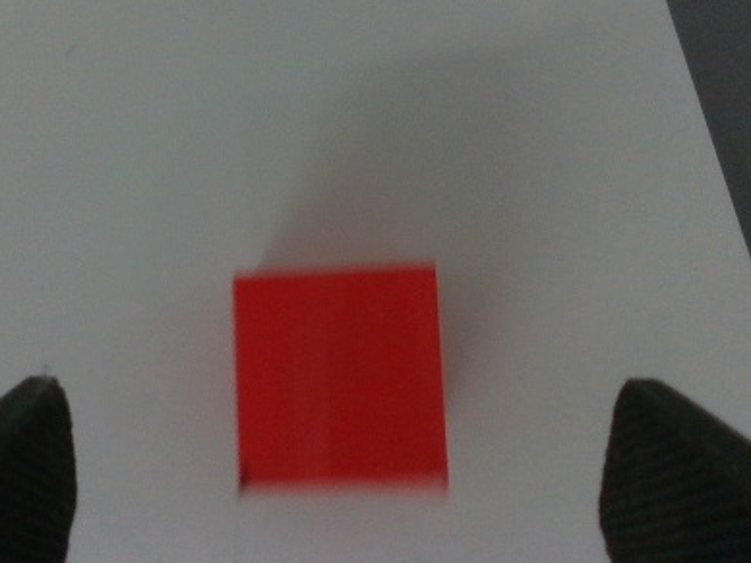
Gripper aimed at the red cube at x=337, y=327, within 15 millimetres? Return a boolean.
False

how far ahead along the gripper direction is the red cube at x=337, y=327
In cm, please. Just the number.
9.1

